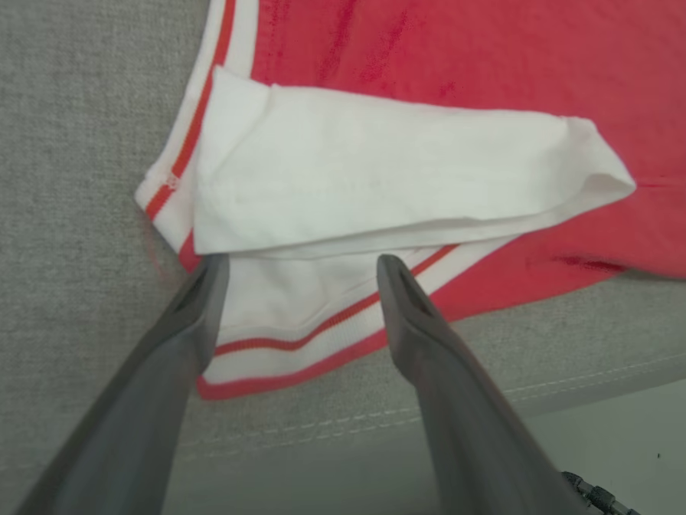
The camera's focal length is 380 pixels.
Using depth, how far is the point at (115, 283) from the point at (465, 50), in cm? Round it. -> 15
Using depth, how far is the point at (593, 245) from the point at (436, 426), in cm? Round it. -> 15
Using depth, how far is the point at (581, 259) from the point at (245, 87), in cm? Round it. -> 16
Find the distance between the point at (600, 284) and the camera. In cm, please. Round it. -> 19
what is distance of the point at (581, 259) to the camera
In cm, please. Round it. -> 18
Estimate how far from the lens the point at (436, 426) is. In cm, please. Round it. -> 7
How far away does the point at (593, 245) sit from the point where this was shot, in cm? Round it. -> 18
